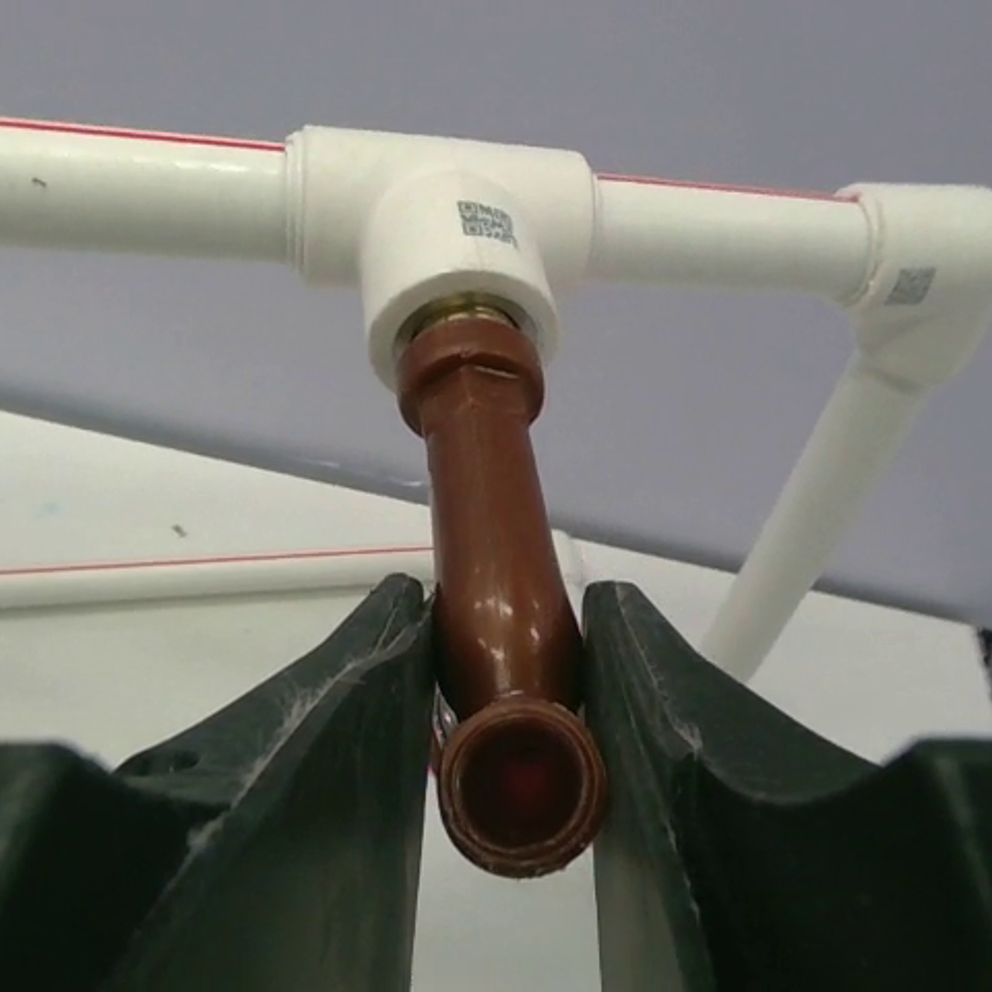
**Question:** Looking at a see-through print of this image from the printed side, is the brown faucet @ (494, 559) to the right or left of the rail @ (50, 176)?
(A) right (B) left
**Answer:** A

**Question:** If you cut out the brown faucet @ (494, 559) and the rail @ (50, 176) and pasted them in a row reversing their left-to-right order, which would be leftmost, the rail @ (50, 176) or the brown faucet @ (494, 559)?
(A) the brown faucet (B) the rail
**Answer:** A

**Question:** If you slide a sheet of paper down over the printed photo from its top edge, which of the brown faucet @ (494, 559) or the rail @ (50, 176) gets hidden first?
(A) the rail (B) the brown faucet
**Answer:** A

